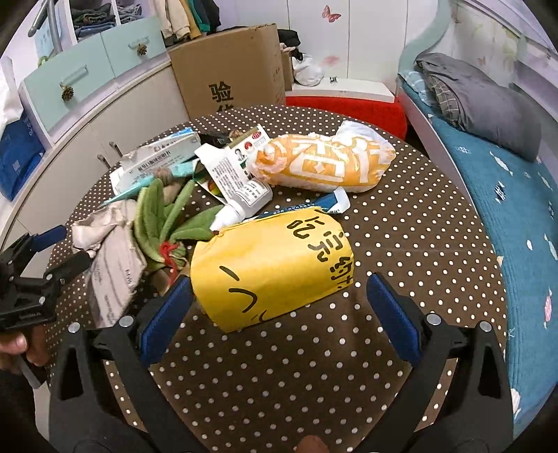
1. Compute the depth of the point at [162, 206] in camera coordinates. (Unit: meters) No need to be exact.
I'd estimate 0.16 meters.
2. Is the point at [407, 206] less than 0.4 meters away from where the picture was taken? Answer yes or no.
yes
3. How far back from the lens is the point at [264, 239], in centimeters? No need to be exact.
I'd estimate 12 centimeters.
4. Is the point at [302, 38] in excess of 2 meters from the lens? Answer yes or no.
no
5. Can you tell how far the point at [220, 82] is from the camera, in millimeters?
Its depth is about 793 millimeters.
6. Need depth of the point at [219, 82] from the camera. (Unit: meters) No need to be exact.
Looks like 0.79 meters.
